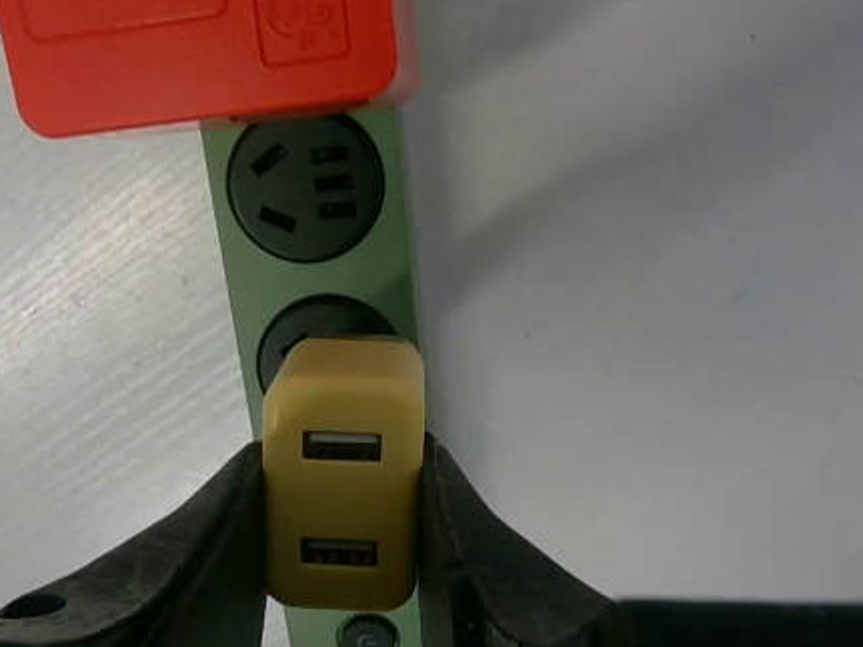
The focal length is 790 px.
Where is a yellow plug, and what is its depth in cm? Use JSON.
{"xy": [345, 419], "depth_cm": 13.3}
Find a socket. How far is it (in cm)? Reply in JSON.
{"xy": [305, 179], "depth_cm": 18.3}
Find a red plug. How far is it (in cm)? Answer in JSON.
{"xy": [153, 9], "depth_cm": 11.3}
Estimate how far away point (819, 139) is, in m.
0.201
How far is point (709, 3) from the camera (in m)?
0.193
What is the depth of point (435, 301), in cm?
22.0
